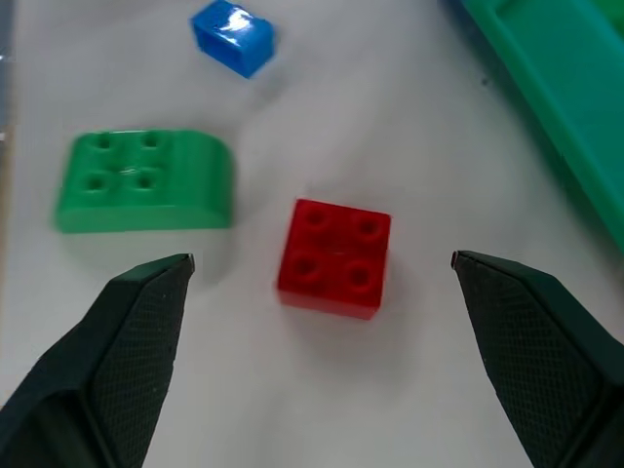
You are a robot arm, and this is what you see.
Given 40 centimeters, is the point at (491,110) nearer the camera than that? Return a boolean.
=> True
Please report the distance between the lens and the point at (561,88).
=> 12.9 centimeters
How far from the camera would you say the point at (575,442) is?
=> 6.1 centimeters
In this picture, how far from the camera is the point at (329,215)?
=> 12.6 centimeters
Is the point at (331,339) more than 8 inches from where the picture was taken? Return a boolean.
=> False
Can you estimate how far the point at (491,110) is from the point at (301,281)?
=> 11.4 centimeters
